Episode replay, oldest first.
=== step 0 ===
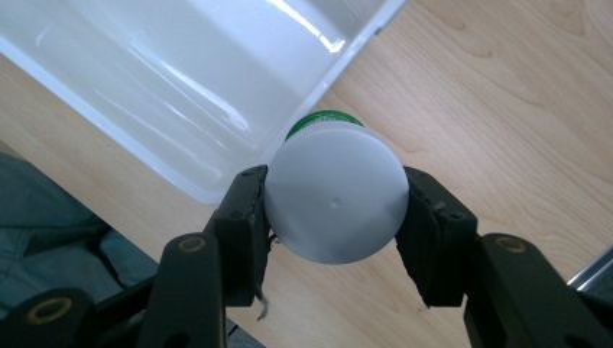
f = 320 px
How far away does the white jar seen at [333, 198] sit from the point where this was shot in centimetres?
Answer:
8.9 centimeters
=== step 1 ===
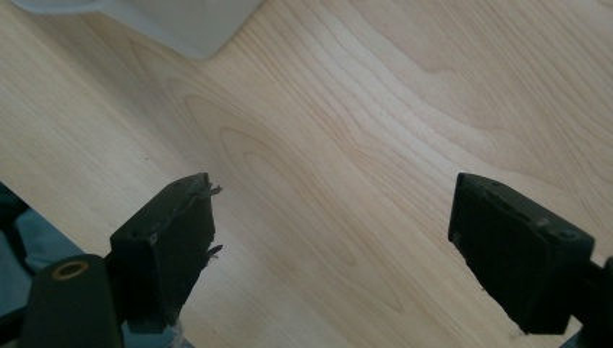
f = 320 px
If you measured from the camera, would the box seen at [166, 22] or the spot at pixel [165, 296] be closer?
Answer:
the spot at pixel [165, 296]
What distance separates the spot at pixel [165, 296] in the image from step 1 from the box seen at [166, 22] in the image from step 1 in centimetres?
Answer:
17.5 centimeters
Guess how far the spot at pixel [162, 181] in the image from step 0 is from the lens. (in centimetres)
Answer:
29.4 centimeters
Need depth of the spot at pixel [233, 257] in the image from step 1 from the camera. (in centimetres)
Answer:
21.0 centimeters
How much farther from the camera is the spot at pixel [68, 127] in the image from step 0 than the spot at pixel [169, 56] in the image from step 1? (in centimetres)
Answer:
9.4 centimeters
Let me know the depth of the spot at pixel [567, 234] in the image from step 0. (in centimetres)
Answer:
29.6 centimeters
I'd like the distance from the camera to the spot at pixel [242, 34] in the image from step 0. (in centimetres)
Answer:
26.7 centimeters
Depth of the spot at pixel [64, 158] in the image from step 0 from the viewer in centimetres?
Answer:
29.2 centimeters
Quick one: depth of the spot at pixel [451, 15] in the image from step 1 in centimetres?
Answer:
18.8 centimeters
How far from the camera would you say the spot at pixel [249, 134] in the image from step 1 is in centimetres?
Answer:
19.9 centimeters
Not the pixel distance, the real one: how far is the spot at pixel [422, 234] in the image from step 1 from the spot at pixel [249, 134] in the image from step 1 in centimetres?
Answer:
13.1 centimeters
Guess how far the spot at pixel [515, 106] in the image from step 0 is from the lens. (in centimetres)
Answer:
27.5 centimeters
